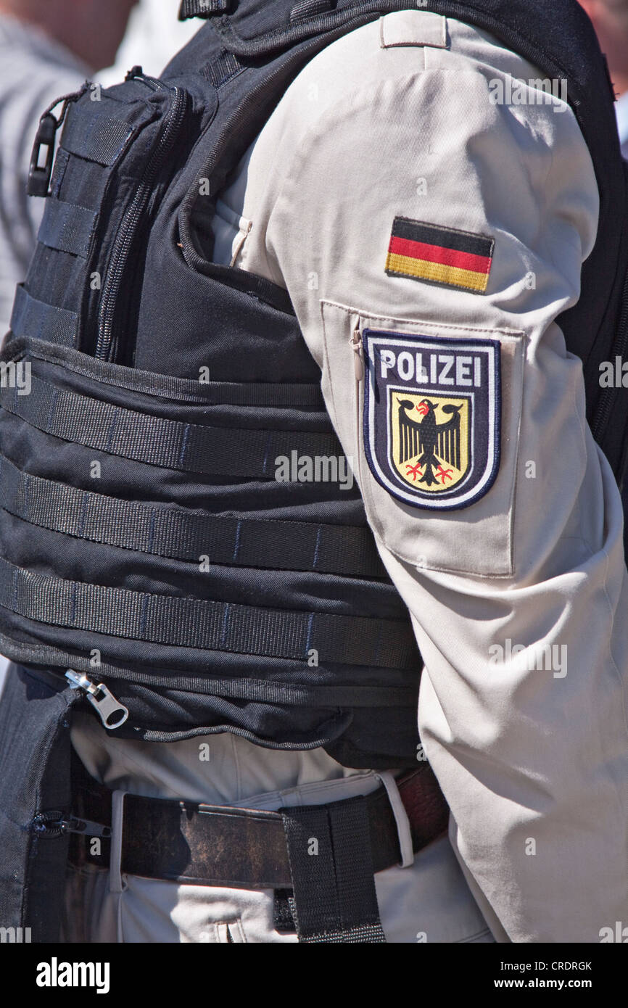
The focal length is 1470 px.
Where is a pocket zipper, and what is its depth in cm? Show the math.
Location: (136, 216)
Edge pixels: (98, 357), (168, 87)
Apparent size = sqrt((168 - 98)^2 + (357 - 87)^2) = 279 px
Real size ≈ 16.0 cm
Distance = focal length * real size / apparent size = 1470 * 16.0 / 279 = 84.3 cm
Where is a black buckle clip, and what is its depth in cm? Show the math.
Location: (35, 167)
Edge pixels: (35, 194), (49, 112)
Apparent size = sqrt((49 - 35)^2 + (194 - 112)^2) = 83 px
Real size ≈ 5.3 cm
Distance = focal length * real size / apparent size = 1470 * 5.3 / 83 = 93.9 cm
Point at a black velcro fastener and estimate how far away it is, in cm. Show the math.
Location: (333, 873)
Edge pixels: (322, 806), (344, 943)
Apparent size = sqrt((344 - 322)^2 + (943 - 806)^2) = 139 px
Real size ≈ 8.0 cm
Distance = focal length * real size / apparent size = 1470 * 8.0 / 139 = 84.6 cm
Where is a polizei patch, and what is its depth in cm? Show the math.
Location: (433, 418)
Edge pixels: (418, 336), (447, 508)
Apparent size = sqrt((447 - 418)^2 + (508 - 336)^2) = 174 px
Real size ≈ 9.2 cm
Distance = focal length * real size / apparent size = 1470 * 9.2 / 174 = 77.7 cm
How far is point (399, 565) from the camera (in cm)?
80.9
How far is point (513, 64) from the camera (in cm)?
79.1
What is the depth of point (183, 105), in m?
0.840
